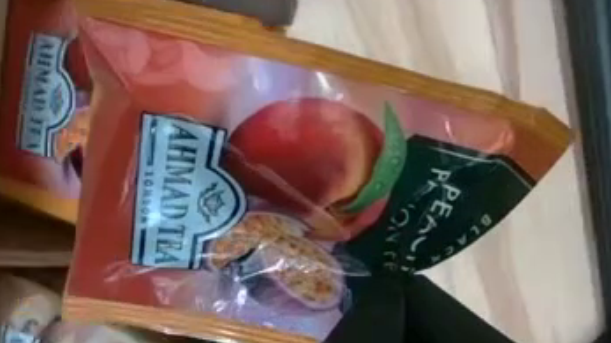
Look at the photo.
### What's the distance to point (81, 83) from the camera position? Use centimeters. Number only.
14.3

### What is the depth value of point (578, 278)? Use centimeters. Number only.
37.4

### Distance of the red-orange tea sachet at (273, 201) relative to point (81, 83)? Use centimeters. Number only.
7.0

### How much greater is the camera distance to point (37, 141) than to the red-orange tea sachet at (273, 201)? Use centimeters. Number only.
5.1

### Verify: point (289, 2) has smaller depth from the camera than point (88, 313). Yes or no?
No

